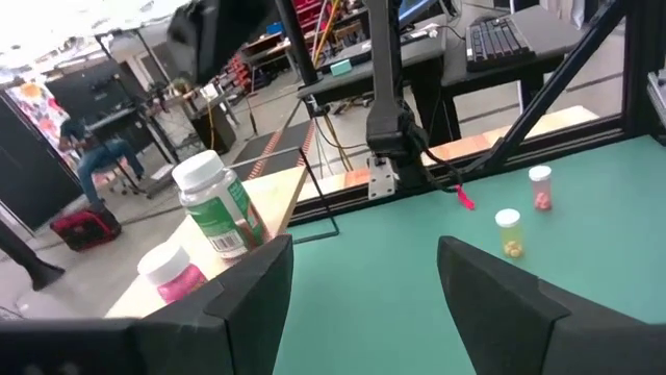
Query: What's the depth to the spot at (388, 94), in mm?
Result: I'd estimate 545 millimetres.
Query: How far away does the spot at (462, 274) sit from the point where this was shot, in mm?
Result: Roughly 89 millimetres.
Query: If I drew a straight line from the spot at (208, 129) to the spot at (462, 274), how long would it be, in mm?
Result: 4494 millimetres or so.
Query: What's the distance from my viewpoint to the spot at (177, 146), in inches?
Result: Maybe 172.9 inches.
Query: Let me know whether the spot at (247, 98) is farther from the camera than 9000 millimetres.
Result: no
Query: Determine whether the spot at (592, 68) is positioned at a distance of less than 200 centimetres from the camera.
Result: no
